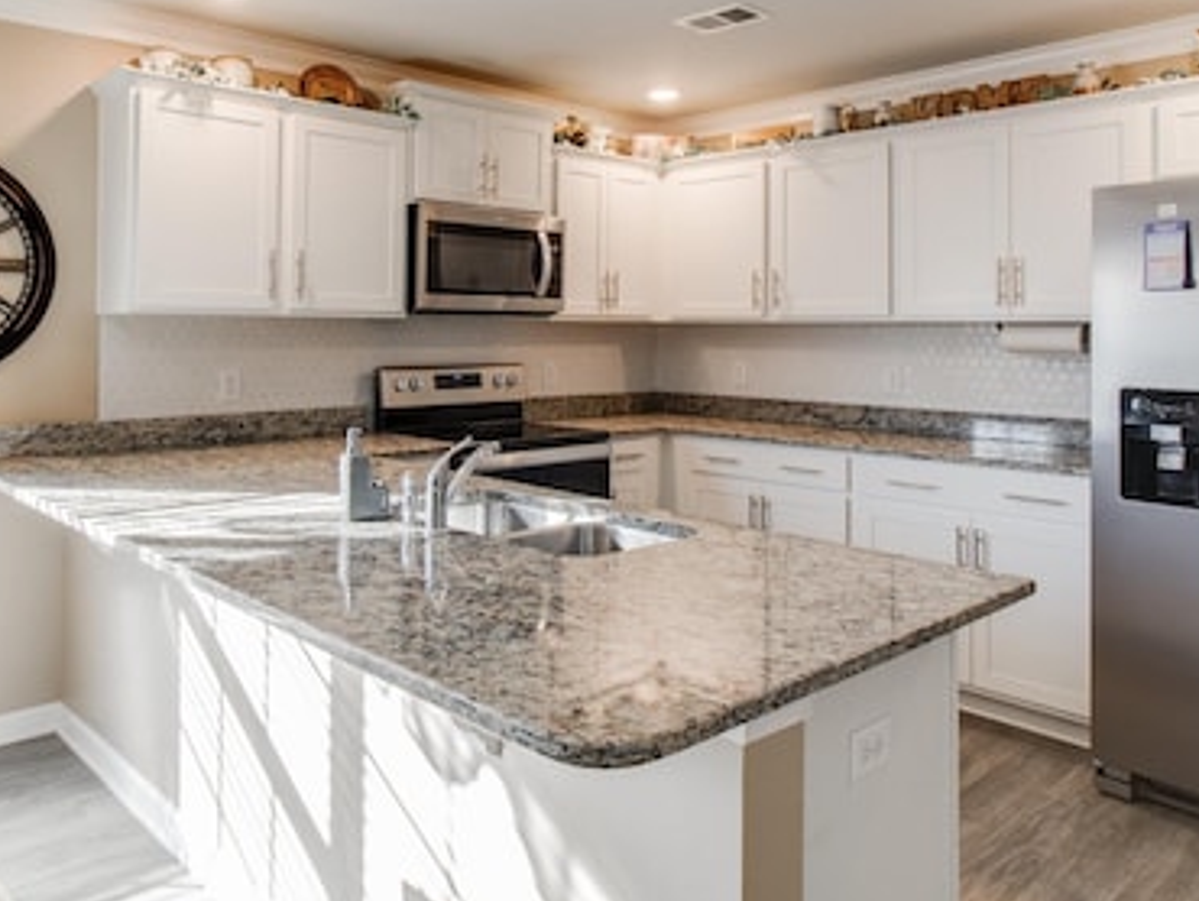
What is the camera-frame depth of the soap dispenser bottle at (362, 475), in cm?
224.6
